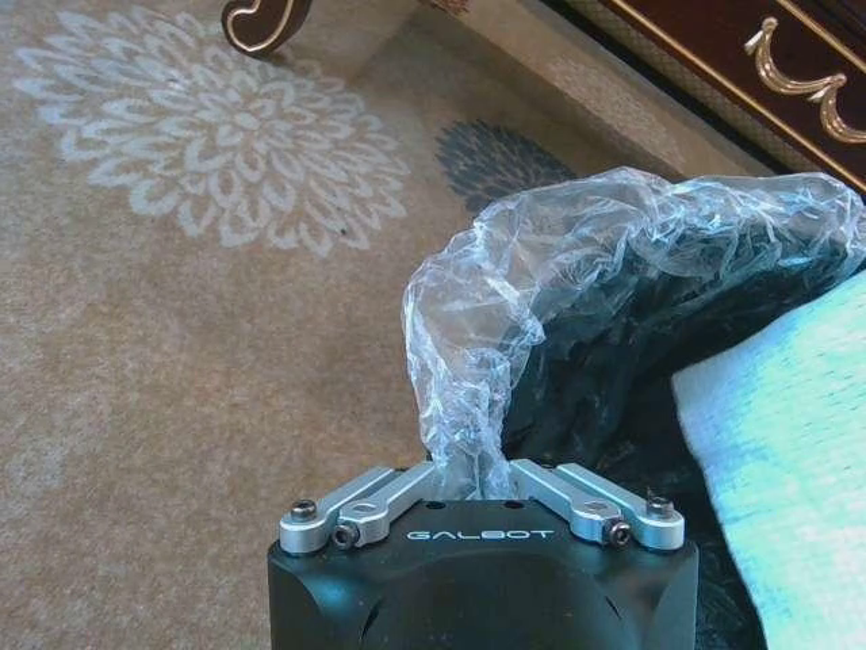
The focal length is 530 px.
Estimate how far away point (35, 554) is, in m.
0.34
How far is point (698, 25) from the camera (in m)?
0.62
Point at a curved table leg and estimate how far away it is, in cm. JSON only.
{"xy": [257, 26], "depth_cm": 73.7}
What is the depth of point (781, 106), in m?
0.66
